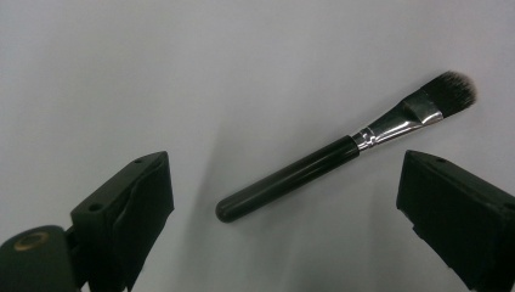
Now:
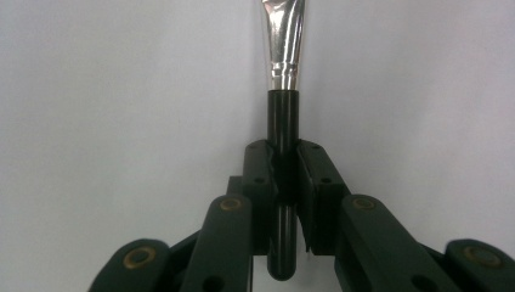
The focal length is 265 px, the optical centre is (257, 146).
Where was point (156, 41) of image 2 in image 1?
[228, 92]
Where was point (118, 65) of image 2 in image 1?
[200, 109]
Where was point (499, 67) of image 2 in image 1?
[493, 105]
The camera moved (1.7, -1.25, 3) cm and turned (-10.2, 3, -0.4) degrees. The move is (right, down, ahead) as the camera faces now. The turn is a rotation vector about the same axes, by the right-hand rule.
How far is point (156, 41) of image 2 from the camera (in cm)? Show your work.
In image 1: (228, 92)
Lens distortion: small
Corrected for the turn = (228, 92) rotated by (10.2, -3, 0.4) degrees = (212, 40)
Shift in x = 212 - 156 = 56 px
Pixels from centre = 212 - 257 = -45 px
Depth = (focal length × move right - pixels from centre × move ahead) / shift = (265 × 1.7 - (-45) × 3) / 56 = (450.5 - (-135)) / 56 = 585.5 / 56 = 10.5 cm
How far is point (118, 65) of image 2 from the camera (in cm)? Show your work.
In image 1: (200, 109)
Lens distortion: small
Corrected for the turn = (200, 109) rotated by (10.2, -3, 0.4) degrees = (183, 58)
Shift in x = 183 - 118 = 65 px
Pixels from centre = 183 - 257 = -74 px
Depth = (focal length × move right - pixels from centre × move ahead) / shift = (265 × 1.7 - (-74) × 3) / 65 = (450.5 - (-222)) / 65 = 672.5 / 65 = 10.3 cm
